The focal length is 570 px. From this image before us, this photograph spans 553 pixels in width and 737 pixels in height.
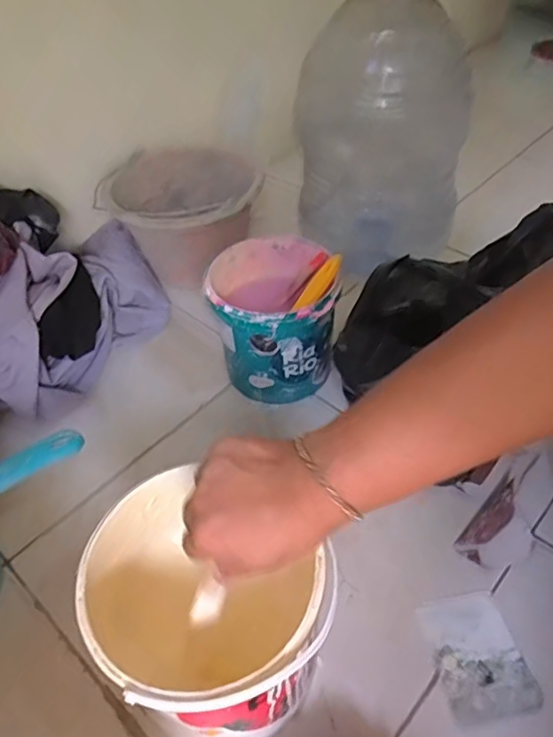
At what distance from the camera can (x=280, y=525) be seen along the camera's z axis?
1.118 feet

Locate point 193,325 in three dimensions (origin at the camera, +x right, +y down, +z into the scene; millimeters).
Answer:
(-125, -64, 849)

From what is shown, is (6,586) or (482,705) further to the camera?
(6,586)

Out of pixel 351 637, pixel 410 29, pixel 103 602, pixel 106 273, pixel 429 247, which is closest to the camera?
pixel 103 602

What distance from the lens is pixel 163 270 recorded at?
872 mm

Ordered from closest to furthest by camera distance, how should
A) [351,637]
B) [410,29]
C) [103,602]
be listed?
[103,602]
[351,637]
[410,29]

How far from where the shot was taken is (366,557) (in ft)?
1.938

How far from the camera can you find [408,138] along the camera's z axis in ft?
2.327

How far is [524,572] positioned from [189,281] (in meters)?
0.592

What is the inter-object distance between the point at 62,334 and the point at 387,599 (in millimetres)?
481

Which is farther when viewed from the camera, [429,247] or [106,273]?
[429,247]

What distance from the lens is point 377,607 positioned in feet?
1.838

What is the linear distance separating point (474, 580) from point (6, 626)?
46.0 centimetres

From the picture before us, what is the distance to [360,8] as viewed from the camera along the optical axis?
68.0 centimetres

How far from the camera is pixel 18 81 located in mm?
915

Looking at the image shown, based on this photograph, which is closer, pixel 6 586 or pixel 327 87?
pixel 6 586

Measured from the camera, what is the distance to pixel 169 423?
72.5cm

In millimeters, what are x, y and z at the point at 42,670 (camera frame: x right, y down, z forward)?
(-212, 273, 517)

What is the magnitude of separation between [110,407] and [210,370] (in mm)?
142

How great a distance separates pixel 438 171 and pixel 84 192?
2.036ft

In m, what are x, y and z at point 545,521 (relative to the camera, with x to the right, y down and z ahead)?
(0.279, 0.159, 0.597)

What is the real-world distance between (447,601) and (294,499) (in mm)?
313

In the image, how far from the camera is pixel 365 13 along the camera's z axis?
0.681 m
